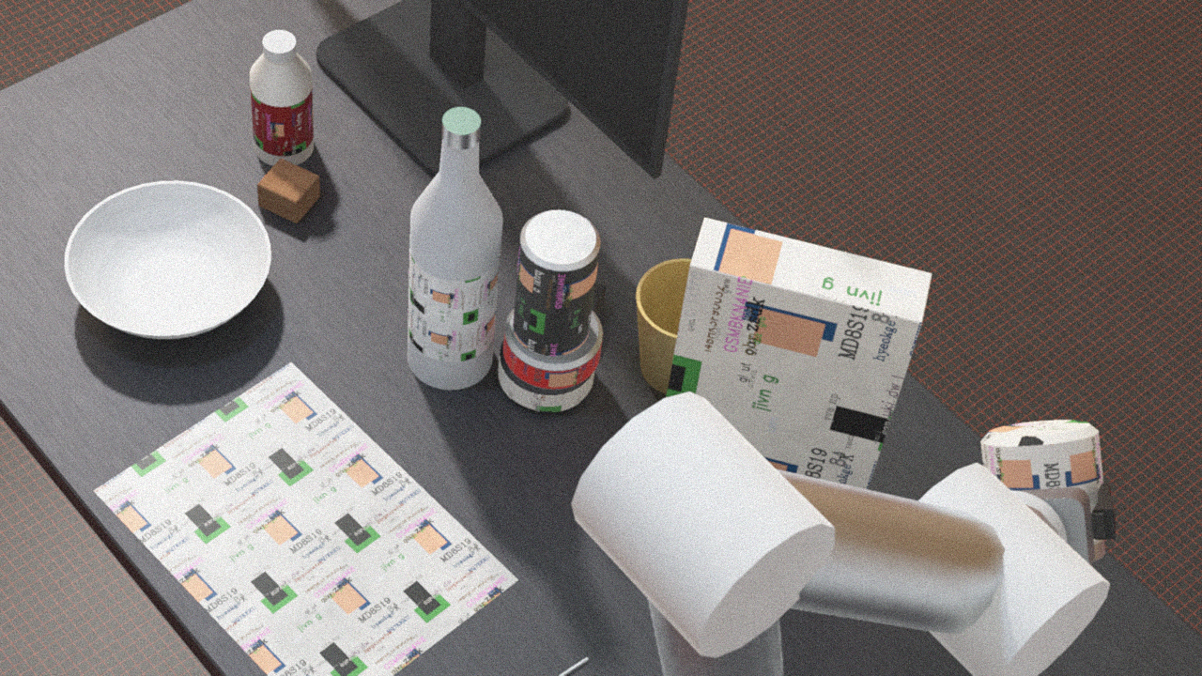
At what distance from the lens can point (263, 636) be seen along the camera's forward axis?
1720 millimetres

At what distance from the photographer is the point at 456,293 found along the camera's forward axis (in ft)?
5.850

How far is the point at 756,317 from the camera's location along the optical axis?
165.1cm

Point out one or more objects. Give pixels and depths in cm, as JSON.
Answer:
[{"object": "box", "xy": [798, 346], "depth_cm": 166.5}, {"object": "bottle", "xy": [282, 101], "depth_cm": 196.5}]

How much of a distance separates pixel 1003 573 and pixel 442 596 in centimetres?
60.9

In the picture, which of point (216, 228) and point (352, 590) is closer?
point (352, 590)

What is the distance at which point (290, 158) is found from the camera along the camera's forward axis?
2.026m

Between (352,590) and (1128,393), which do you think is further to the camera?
(1128,393)

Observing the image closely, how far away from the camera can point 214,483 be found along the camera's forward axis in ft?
5.925

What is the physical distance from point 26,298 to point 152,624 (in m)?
0.666

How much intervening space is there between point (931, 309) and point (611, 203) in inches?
36.67

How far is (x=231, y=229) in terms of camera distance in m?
1.948

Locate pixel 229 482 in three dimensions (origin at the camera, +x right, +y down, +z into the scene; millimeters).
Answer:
(-313, 122, 1808)

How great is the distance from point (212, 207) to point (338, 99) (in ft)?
0.677

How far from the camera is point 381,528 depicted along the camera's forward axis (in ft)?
5.882

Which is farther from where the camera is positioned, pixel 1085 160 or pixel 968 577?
pixel 1085 160

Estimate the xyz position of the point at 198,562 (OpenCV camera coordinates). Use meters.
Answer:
(-0.330, 0.184, 1.757)

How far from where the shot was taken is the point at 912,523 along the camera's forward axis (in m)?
1.236
